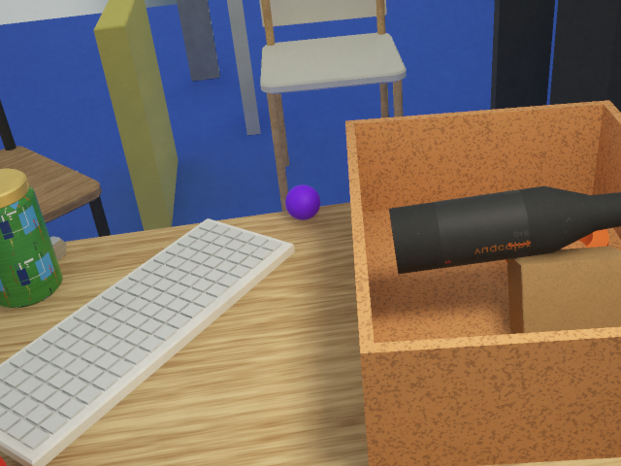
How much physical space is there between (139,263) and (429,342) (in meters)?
0.444

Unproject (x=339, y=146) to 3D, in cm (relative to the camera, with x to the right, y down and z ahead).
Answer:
(11.1, -33.8, 283.6)

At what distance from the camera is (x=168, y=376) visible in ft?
2.219

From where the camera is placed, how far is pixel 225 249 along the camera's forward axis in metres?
0.820

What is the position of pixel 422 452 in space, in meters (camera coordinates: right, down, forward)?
(0.085, 0.166, 0.549)

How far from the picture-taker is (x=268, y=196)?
2.541 meters

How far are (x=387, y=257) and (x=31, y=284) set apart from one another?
0.381 meters

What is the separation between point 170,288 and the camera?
76.6cm

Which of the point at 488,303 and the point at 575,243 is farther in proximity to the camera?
the point at 575,243

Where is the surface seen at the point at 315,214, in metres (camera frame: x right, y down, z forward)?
(0.007, -0.023, 0.883)

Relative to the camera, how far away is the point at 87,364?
675mm

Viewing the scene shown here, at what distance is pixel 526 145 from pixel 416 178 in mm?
131

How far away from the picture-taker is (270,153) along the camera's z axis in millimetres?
2833

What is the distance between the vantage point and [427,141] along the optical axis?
33.01 inches

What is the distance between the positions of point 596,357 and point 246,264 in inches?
15.70

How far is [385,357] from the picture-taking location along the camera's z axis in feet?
1.639

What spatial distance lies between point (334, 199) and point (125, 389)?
1.860 meters

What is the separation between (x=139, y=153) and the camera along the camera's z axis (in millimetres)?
2254

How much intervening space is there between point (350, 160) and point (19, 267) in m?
0.360
